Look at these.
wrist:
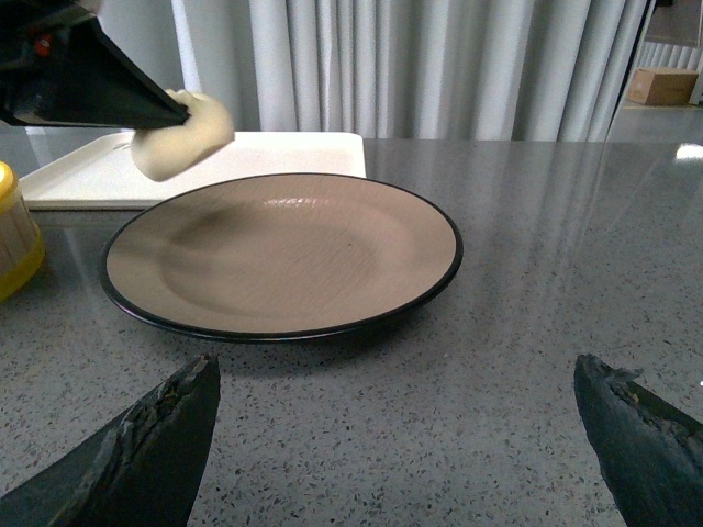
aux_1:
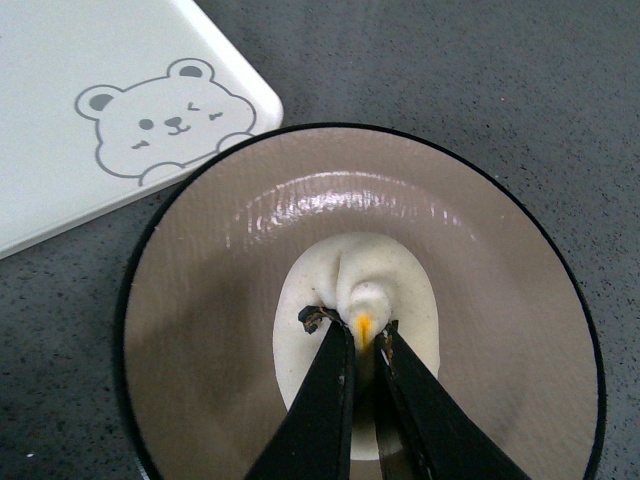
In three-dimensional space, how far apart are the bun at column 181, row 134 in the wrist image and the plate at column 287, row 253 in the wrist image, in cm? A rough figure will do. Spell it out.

eleven centimetres

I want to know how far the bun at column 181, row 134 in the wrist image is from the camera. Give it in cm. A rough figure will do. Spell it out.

twenty-five centimetres

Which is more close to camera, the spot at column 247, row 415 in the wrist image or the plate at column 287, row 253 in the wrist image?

the spot at column 247, row 415 in the wrist image

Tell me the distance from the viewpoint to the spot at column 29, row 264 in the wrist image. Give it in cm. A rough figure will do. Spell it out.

thirty-three centimetres

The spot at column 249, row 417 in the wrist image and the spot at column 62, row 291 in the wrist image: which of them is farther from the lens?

the spot at column 62, row 291 in the wrist image

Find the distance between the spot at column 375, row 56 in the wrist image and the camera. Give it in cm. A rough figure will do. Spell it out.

sixty-three centimetres

